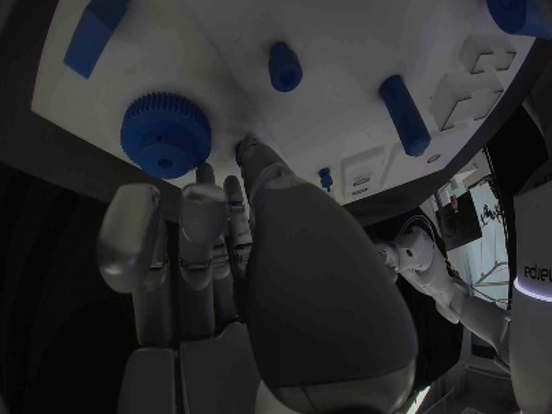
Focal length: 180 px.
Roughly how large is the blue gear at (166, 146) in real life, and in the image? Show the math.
Physical span ≈ 4.9 cm
Endpoints: (166, 93), (166, 178)
Span in the image = 178 - 93 = 85 px
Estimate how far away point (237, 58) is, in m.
0.068
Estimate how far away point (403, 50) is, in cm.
6.8
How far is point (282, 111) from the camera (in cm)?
10.3
